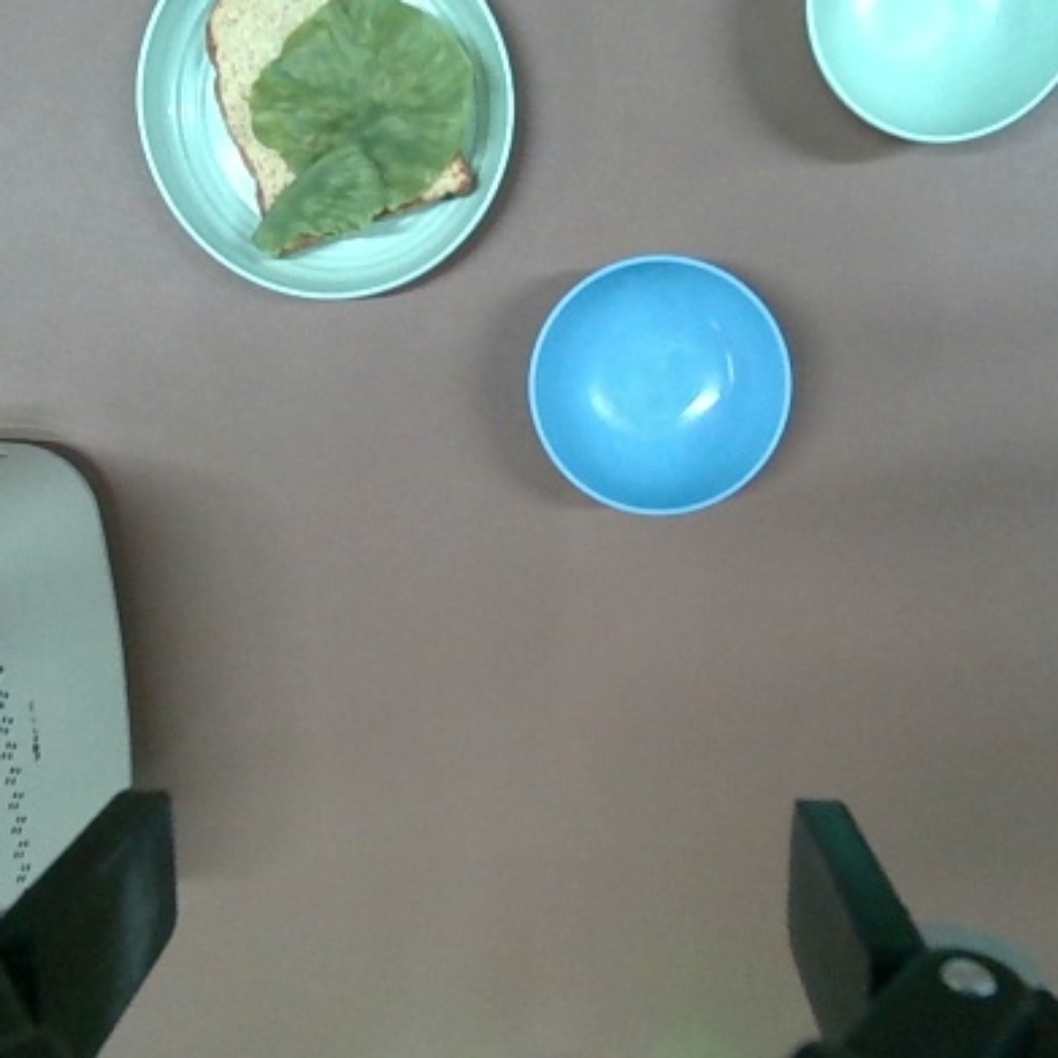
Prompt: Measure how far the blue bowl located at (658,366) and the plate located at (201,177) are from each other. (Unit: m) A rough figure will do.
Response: about 0.27 meters

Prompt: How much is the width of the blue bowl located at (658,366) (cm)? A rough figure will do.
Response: about 14 centimeters

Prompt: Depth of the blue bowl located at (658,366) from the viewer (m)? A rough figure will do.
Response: about 0.59 meters

